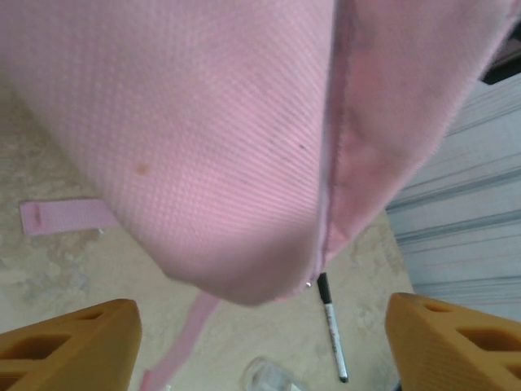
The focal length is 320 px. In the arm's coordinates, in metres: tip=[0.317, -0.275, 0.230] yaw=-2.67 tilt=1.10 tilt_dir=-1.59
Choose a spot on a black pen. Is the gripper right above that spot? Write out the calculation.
Black pen: at (333, 327)
Going straight down, the gripper lands at: (69, 333)
Error right in the image ≈ 0.323 m
Error up in the image ≈ 0.018 m
Image right, in the arm's axes = (cos(yaw), sin(yaw)) = (cos(-2.67), sin(-2.67)) = (-0.891, -0.454)
Image up, in the arm's axes = (-sin(yaw), cos(yaw)) = (0.454, -0.891)
Move = error right * image right + error up * image up = 0.323 * (-0.891, -0.454) + 0.018 * (0.454, -0.891) = (-0.280, -0.163) m
Target = tip + move = (0.317, -0.275) + (-0.280, -0.163) = (0.037, -0.438) m
Length of the move = sqrt((-0.280)^2 + (-0.163)^2) = 0.324 m
Lined up (within 0.02 m)? 0.324 >= 0.02, so no
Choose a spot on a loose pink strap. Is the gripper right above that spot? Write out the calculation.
Loose pink strap: at (69, 215)
Going straight down, the gripper lands at: (69, 333)
Error right in the image ≈ -0.022 m
Error up in the image ≈ 0.089 m
Image right, in the arm's axes = (cos(yaw), sin(yaw)) = (cos(-2.67), sin(-2.67)) = (-0.891, -0.454)
Image up, in the arm's axes = (-sin(yaw), cos(yaw)) = (0.454, -0.891)
Move = error right * image right + error up * image up = -0.022 * (-0.891, -0.454) + 0.089 * (0.454, -0.891) = (0.060, -0.069) m
Target = tip + move = (0.317, -0.275) + (0.060, -0.069) = (0.377, -0.344) m
Length of the move = sqrt(0.060^2 + (-0.069)^2) = 0.091 m
Lined up (within 0.02 m)? 0.091 >= 0.02, so no
